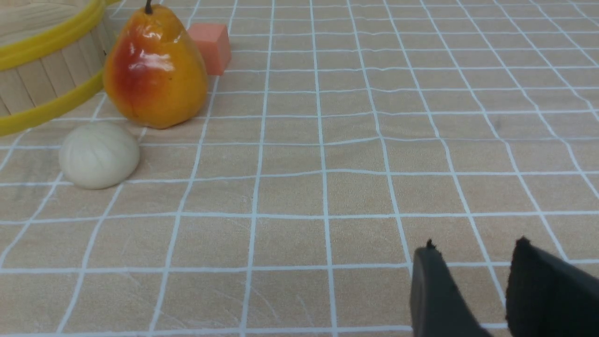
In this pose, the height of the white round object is 1.3 inches.
